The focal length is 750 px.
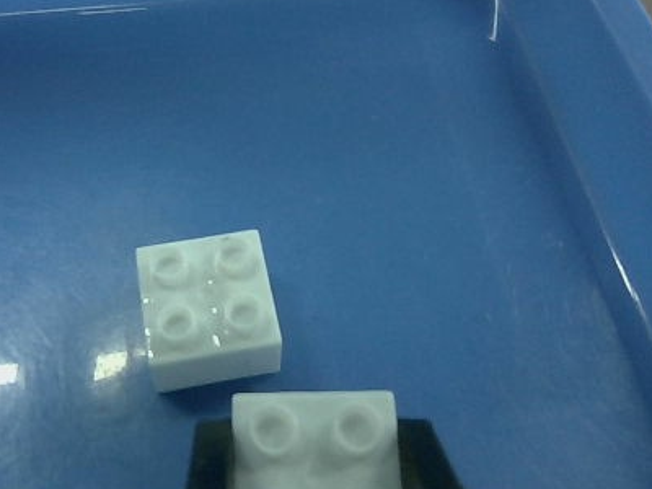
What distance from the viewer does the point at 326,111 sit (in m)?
0.24

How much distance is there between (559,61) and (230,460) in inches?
6.84

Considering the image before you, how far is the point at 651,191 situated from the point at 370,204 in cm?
7.7

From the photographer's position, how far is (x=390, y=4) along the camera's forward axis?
0.27 m

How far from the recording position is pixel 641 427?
0.653ft

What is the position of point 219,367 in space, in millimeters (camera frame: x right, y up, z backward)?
(-26, -30, -185)

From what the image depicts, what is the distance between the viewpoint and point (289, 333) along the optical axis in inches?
8.01

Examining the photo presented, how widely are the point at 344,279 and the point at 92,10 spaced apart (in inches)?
5.31

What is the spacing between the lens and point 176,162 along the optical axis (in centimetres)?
22.8

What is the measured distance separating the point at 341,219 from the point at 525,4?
107mm

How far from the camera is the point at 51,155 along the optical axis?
225 millimetres

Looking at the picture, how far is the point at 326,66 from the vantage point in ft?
0.83

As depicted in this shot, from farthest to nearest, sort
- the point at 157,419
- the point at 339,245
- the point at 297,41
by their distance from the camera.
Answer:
the point at 297,41
the point at 339,245
the point at 157,419

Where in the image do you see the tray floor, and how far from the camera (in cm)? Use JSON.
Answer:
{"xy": [207, 310], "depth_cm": 18.4}

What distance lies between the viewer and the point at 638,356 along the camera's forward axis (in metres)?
0.21

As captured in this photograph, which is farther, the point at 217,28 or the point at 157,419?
the point at 217,28

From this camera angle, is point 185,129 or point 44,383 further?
point 185,129

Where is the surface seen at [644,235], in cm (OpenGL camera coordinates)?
(8.8, 0.3, -21.6)
